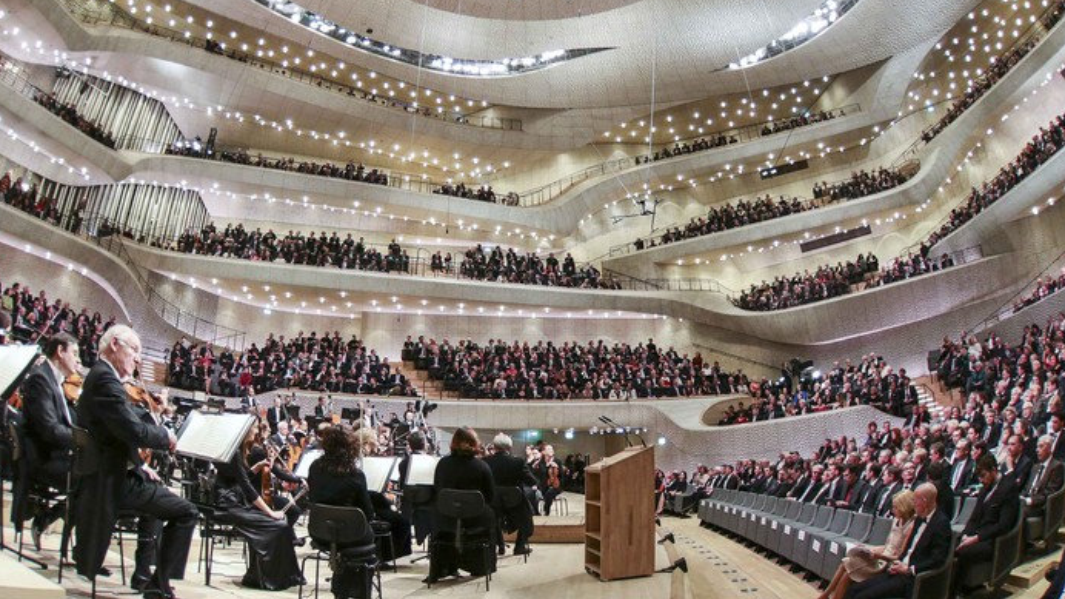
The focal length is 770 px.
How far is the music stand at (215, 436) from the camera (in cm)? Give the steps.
Edges: (177, 432), (246, 435)
True size ≈ 34.6 cm
Size in pixels = √((246 - 177)² + (435 - 432)²) = 69 px
Distance from the camera = focal length · true size / size in pixels = 770 · 34.6 / 69 = 386.1 cm
